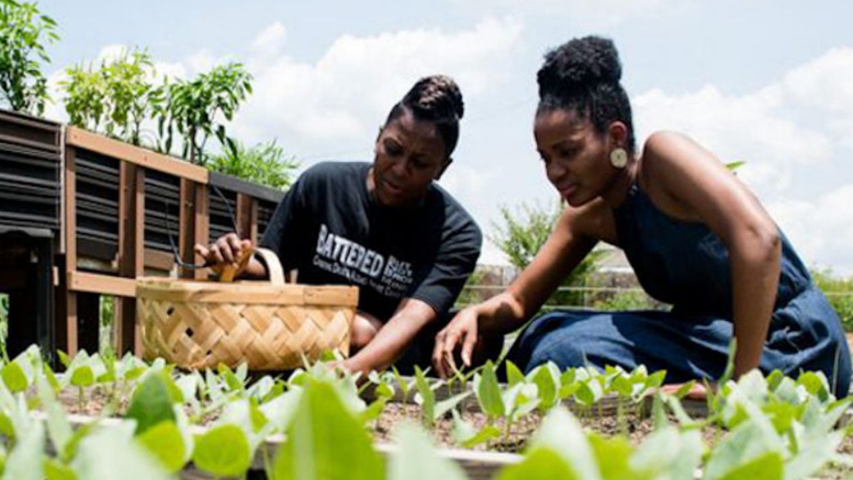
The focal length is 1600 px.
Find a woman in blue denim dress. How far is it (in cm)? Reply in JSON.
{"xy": [660, 246], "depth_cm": 306.5}
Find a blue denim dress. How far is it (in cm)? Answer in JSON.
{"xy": [693, 311], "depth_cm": 319.7}
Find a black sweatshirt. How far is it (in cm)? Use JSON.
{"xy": [374, 240], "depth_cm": 349.5}
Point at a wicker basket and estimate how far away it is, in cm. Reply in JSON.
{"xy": [242, 319], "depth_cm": 290.7}
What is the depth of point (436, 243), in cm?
350.7
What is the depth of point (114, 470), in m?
1.37
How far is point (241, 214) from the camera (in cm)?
452.2
